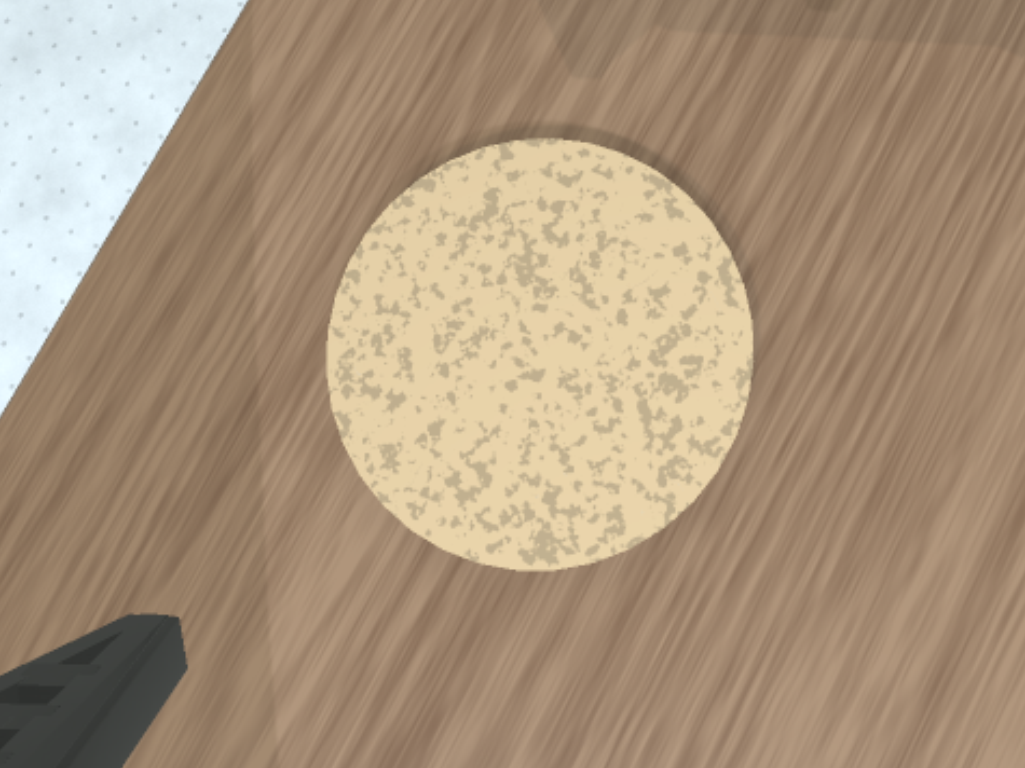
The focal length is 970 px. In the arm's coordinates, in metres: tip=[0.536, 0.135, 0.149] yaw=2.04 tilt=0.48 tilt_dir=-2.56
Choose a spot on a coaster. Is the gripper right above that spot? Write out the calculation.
Coaster: pixel (540, 354)
Going straight down, the gripper lands at: (682, 552)
Error right in the image ≈ -0.030 m
Error up in the image ≈ 0.040 m
Image right, in the arm's axes = (cos(yaw), sin(yaw)) = (cos(2.04), sin(2.04)) = (-0.452, 0.892)
Image up, in the arm's axes = (-sin(yaw), cos(yaw)) = (-0.892, -0.452)
Move = error right × image right + error up × image up = -0.030 × (-0.452, 0.892) + 0.040 × (-0.892, -0.452) = (-0.022, -0.045) m
Target = tip + move = (0.536, 0.135) + (-0.022, -0.045) = (0.514, 0.090) m
Length of the move = √((-0.022)² + (-0.045)²) = 0.050 m
Lined up (within 0.02 m)? 0.050 ≥ 0.02, so no
